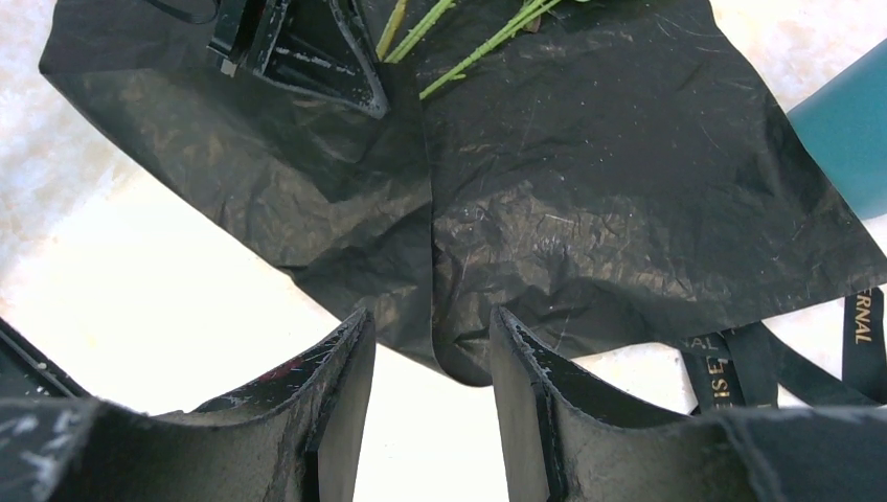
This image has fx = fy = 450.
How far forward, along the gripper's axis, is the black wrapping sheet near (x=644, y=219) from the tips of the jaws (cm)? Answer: 15.3
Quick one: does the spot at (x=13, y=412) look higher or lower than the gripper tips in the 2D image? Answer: lower
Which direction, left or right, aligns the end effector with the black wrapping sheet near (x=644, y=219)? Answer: right
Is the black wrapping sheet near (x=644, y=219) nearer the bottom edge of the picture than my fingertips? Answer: no
